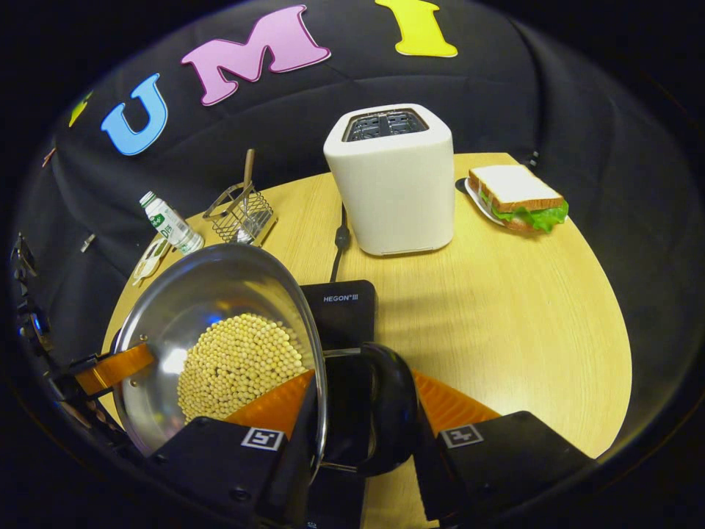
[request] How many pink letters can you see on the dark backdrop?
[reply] There is one pink letter on the backdrop.
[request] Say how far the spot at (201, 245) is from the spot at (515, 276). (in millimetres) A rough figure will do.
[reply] ~608mm
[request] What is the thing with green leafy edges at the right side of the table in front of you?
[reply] It is a sandwich with lettuce in it.
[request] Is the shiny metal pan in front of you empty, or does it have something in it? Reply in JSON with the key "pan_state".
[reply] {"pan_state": "has something in it"}
